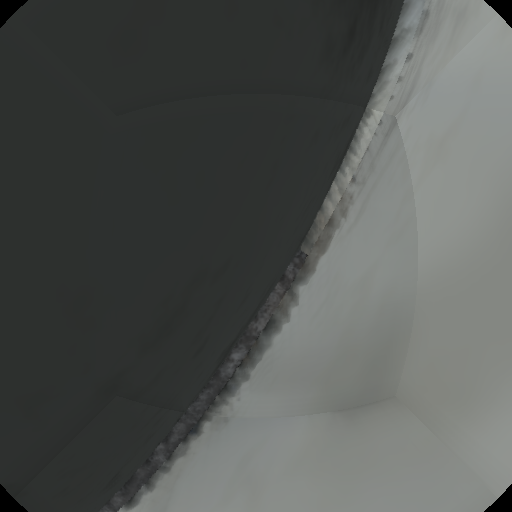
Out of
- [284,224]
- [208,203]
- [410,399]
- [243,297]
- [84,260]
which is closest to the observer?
[410,399]

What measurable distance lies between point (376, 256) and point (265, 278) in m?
0.574

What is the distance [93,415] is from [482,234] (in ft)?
0.813

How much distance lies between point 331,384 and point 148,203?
102 millimetres

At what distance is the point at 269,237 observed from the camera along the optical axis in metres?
0.360

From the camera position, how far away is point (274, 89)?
10.7cm

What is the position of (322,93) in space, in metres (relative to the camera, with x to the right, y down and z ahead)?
(0.078, -0.191, 0.181)

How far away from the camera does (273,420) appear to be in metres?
0.079

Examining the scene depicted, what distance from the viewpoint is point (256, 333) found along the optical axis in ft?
4.668

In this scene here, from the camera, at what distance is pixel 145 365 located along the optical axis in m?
0.161

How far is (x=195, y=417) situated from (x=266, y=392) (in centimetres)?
135.6

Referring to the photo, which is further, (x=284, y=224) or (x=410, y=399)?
(x=284, y=224)

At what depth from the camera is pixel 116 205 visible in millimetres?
65

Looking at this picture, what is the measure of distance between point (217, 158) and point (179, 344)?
0.213 m

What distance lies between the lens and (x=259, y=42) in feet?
0.215

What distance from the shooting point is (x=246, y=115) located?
10.3cm

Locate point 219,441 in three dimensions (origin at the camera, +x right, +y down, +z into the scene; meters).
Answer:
(-0.034, 0.172, 0.135)

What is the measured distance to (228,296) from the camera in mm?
323

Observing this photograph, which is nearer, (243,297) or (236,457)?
(236,457)

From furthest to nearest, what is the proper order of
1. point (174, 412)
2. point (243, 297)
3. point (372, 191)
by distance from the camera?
point (174, 412) > point (243, 297) > point (372, 191)

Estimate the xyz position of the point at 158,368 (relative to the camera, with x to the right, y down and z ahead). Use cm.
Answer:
(-11.4, 13.1, 19.7)

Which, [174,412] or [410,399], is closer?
[410,399]
